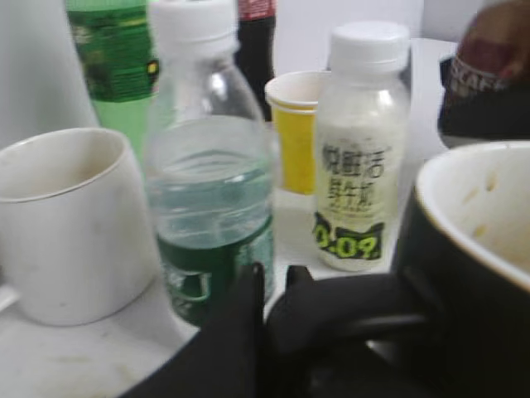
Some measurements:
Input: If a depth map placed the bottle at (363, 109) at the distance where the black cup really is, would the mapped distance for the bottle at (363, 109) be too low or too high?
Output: Too low.
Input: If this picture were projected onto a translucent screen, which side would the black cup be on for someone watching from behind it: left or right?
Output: Left.
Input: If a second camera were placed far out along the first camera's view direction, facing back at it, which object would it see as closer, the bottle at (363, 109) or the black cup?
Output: The bottle.
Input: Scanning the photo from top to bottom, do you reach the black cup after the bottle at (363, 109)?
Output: Yes.
